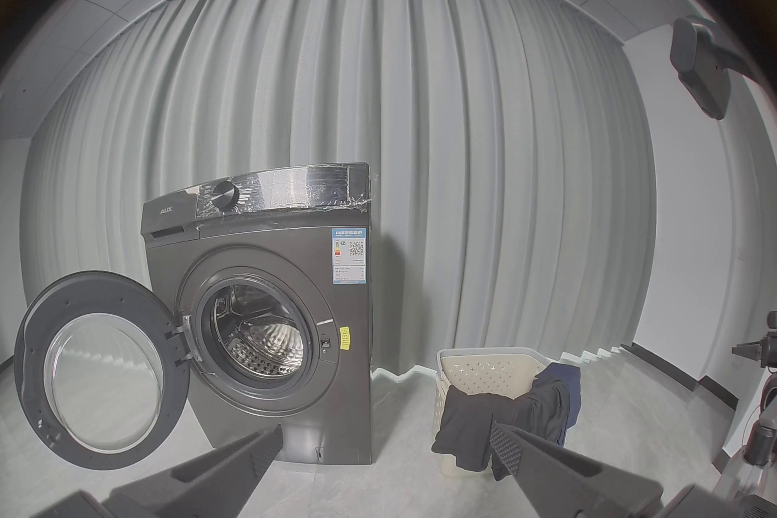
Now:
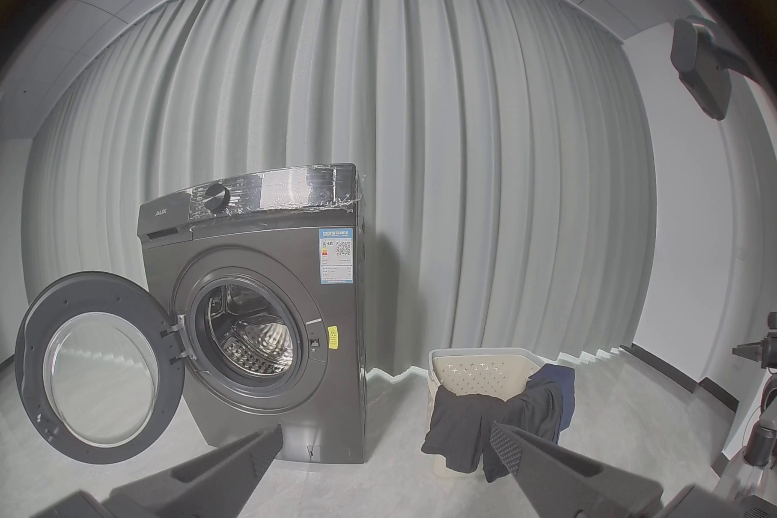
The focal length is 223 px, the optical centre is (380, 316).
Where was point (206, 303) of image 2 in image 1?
[212, 304]
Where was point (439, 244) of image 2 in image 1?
[444, 244]
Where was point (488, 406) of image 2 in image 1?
[498, 404]
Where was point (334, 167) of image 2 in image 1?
[347, 166]
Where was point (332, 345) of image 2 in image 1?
[344, 346]
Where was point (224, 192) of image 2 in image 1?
[234, 190]
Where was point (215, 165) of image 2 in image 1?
[217, 164]
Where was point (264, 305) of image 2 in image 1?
[270, 306]
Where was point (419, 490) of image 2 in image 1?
[428, 489]
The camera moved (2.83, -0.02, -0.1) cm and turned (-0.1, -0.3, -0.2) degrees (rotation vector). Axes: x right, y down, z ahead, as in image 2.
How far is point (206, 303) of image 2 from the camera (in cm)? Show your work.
In image 1: (212, 304)
Lens distortion: too large to triangulate
Depth by eye ≈ 51.8 cm
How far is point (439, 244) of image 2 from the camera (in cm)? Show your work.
In image 1: (444, 244)
Lens distortion: small
Corrected for the turn = (444, 244) rotated by (0.1, 0.3, 0.2) degrees = (446, 244)
Parallax in x = 446 - 439 = 7 px, too small to triangulate
Depth by eye ≈ 96.9 cm
